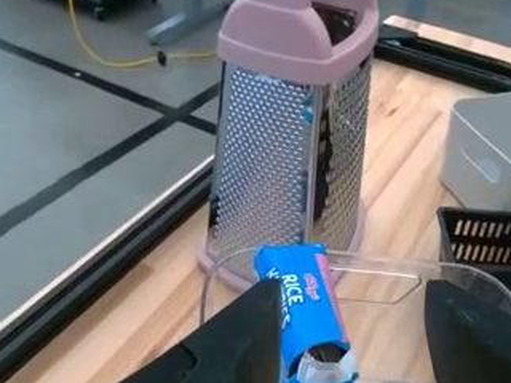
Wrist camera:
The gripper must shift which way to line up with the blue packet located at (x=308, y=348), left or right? It's left for the blue packet located at (x=308, y=348).
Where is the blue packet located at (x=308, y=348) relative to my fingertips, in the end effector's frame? Move the gripper 1.0cm left, 6.9cm down and 8.6cm forward.
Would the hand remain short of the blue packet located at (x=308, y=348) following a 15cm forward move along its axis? no
